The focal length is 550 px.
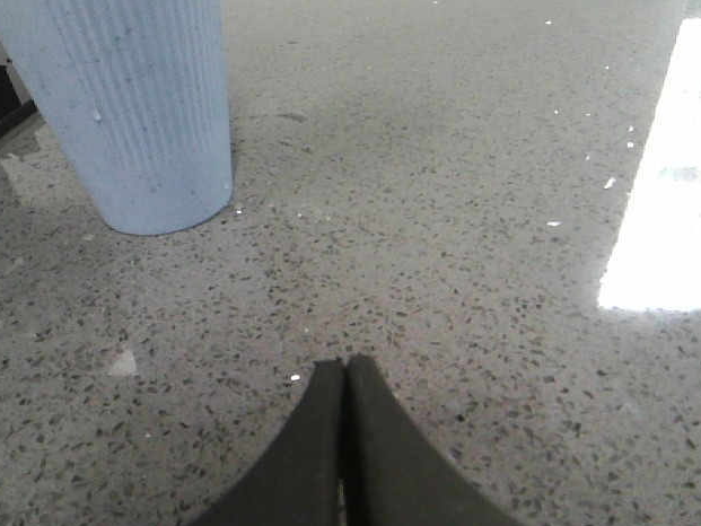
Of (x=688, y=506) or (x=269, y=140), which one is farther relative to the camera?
(x=269, y=140)

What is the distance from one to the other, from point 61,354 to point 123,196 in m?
0.064

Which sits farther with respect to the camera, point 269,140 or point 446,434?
point 269,140

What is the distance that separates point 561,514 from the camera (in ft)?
0.429

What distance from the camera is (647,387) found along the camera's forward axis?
0.514 feet

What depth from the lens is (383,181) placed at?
24.9 cm

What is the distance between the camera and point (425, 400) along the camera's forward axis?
0.157m

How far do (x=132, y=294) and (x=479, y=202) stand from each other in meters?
0.140

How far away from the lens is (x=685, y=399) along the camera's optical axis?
153 millimetres

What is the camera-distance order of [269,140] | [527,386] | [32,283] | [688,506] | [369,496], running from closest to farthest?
[369,496]
[688,506]
[527,386]
[32,283]
[269,140]

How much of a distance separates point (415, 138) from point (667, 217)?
0.119m

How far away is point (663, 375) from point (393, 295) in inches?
3.27

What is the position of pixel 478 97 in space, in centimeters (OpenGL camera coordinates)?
(7.3, 9.4, -31.4)

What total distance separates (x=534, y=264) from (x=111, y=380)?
0.476 feet

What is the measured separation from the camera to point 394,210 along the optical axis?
0.230 meters

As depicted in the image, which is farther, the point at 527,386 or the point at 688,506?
the point at 527,386

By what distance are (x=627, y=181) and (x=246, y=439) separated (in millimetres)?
190

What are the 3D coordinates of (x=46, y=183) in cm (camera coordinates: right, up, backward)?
(-14.3, 3.8, -26.2)

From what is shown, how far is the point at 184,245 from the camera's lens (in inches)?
8.56

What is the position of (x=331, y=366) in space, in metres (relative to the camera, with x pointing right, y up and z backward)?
(-0.004, -0.020, -0.105)

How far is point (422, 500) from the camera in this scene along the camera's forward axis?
6.4 cm

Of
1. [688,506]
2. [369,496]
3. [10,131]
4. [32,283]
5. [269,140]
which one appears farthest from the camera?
[10,131]

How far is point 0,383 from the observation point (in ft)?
0.552
